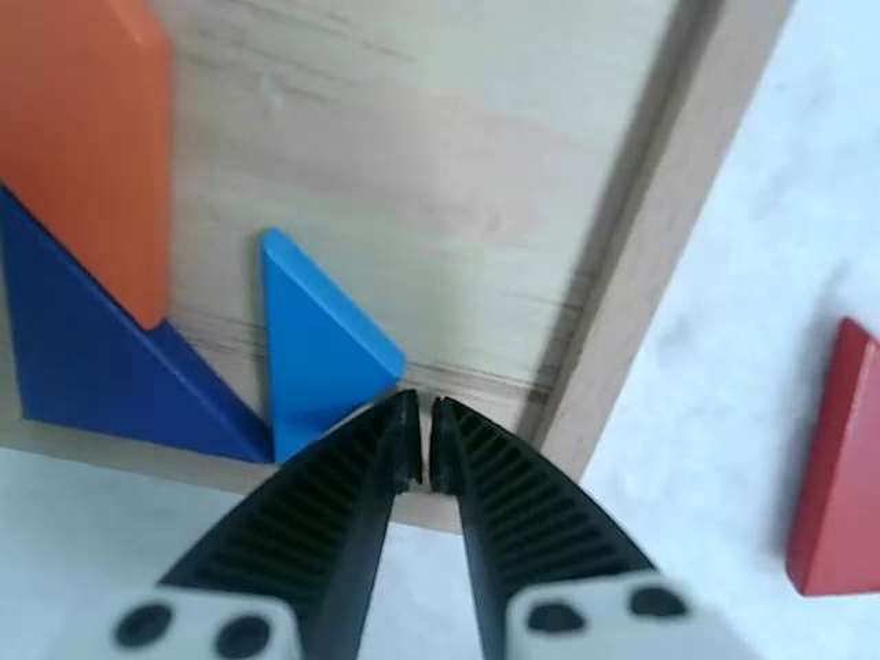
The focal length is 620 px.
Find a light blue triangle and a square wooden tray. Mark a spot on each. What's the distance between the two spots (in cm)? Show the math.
Light blue triangle: pixel (318, 360), depth ≈ 11.5 cm
Square wooden tray: pixel (646, 235), depth ≈ 10.4 cm
Offset across the image ≈ 6.1 cm
Depth offset = 11.5 - 10.4 = 1.1 cm
Straight-line distance = √(offset across the image² + depth offset²) = √(6.1² + 1.1²) = 6.2 cm
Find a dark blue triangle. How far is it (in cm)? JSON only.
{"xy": [95, 373], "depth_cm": 11.8}
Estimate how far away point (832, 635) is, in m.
0.16
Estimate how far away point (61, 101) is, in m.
0.10
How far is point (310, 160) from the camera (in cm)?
10.4
